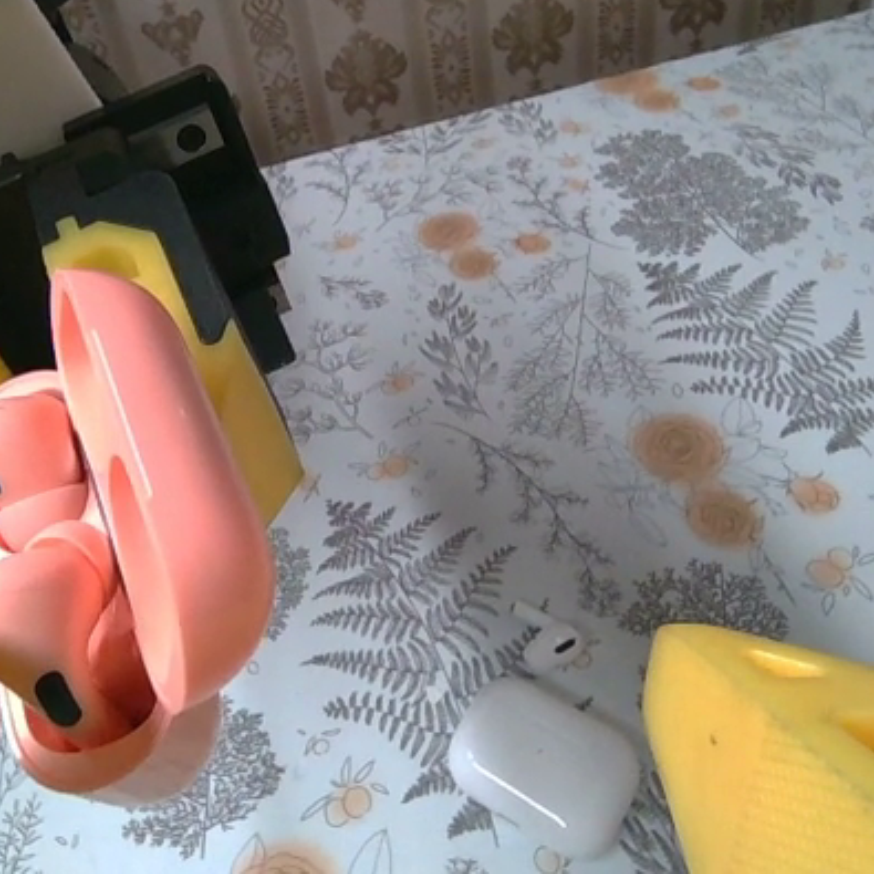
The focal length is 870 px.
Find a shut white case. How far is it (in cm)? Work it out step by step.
Pixel: (543, 764)
Edge pixels: (516, 821), (578, 709)
Apparent span = √((578 - 516)² + (821 - 709)²) = 128 px
Actual span ≈ 4.2 cm
Depth = focal length × actual span / apparent span = 870 × 4.2 / 128 = 28.5 cm
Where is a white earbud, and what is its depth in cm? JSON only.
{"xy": [554, 649], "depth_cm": 32.5}
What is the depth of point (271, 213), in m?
0.186
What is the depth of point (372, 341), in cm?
49.3
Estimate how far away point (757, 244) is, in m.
0.487
